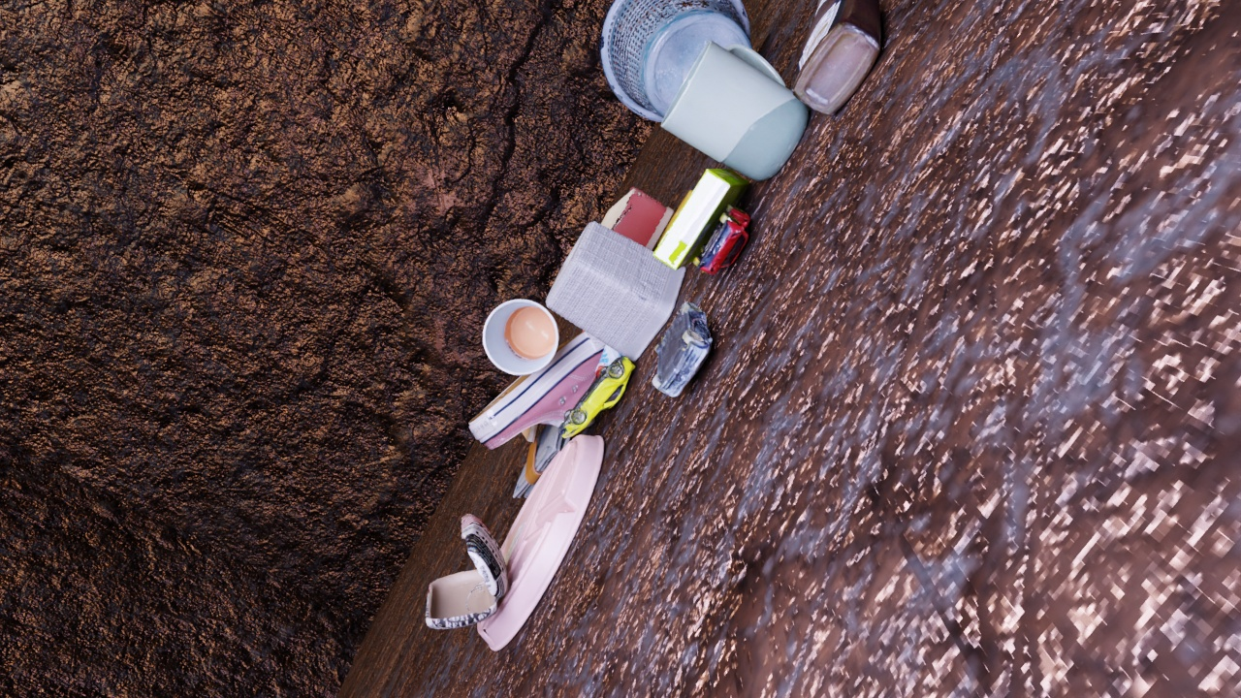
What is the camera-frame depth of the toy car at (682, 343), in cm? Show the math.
Edge pixels: (704, 313), (657, 389)
Actual span parallel to the image plane: about 6.8 cm
Span in pixels = sqrt((704 - 657)^2 + (389 - 313)^2) = 89 px
Focal length: about 890 px
Distance = focal length * actual span / span in pixels = 890 * 6.8 / 89 = 68.0 cm
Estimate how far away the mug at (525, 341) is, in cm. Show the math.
Edge pixels: (482, 336), (559, 336)
Actual span parallel to the image plane: about 8.4 cm
Span in pixels = 559 - 482 = 77 px
Distance = focal length * actual span / span in pixels = 890 * 8.4 / 77 = 97.1 cm
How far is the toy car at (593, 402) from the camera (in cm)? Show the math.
Edge pixels: (629, 358), (565, 439)
Actual span parallel to the image plane: about 10.6 cm
Span in pixels = sqrt((629 - 565)^2 + (439 - 358)^2) = 103 px
Distance = focal length * actual span / span in pixels = 890 * 10.6 / 103 = 91.6 cm
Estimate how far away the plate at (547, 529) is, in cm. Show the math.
Edge pixels: (599, 435), (489, 647)
Actual span parallel to the image plane: about 23.5 cm
Span in pixels = sqrt((599 - 489)^2 + (647 - 435)^2) = 239 px
Distance = focal length * actual span / span in pixels = 890 * 23.5 / 239 = 87.5 cm
